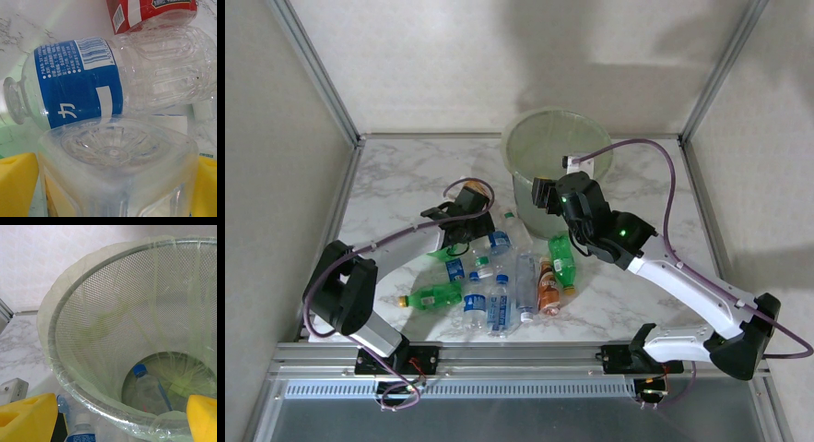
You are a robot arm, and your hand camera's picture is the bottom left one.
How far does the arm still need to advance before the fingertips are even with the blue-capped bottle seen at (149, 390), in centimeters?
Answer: Approx. 24.5 centimeters.
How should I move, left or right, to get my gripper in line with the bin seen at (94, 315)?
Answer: Left.
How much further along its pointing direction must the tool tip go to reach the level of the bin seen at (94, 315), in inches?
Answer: Approx. 8.1 inches.
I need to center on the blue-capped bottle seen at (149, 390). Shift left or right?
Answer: Right.
